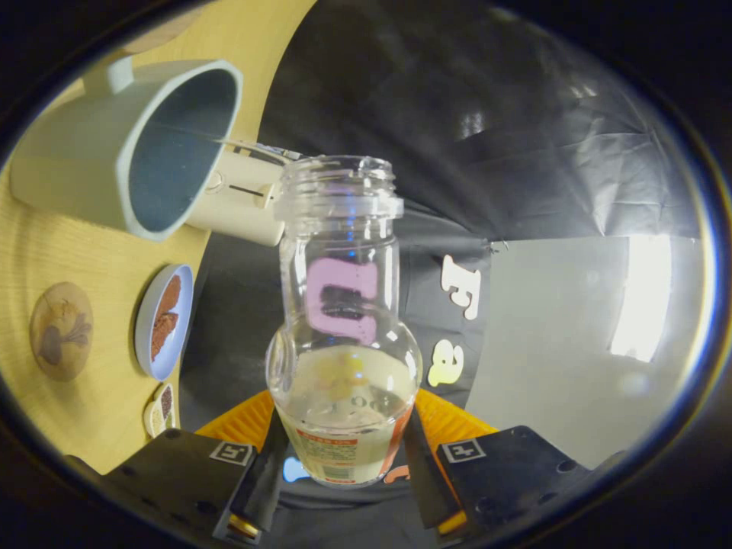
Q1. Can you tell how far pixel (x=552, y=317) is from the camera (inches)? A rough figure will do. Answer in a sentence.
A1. Pixel (x=552, y=317) lies at roughly 51 inches from the camera.

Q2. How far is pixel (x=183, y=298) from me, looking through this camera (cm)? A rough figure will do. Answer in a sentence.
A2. Along the camera's viewing axis, pixel (x=183, y=298) is 35 centimeters out.

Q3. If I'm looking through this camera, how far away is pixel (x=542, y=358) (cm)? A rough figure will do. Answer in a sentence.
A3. The range from the camera to pixel (x=542, y=358) is 126 centimeters.

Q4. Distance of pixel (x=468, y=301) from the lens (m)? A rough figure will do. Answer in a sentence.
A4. The estimated depth of pixel (x=468, y=301) from the camera is 1.31 meters.

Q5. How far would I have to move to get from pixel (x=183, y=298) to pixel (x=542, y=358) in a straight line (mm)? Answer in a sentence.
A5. Going straight from pixel (x=183, y=298) to pixel (x=542, y=358) covers 1849 millimeters.

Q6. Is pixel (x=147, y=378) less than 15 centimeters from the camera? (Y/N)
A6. N

